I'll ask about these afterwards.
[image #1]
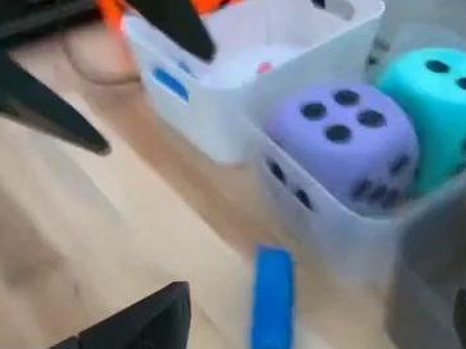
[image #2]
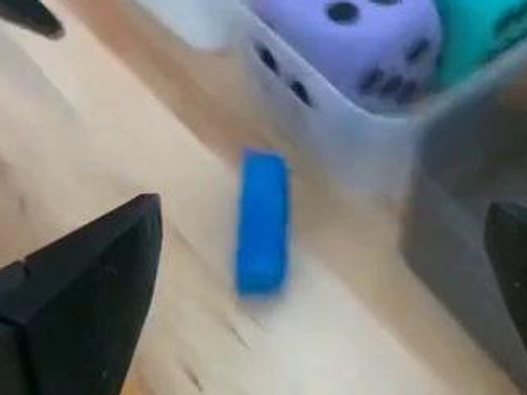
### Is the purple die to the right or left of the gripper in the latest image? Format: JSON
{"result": "right"}

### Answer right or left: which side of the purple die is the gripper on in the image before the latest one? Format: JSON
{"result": "left"}

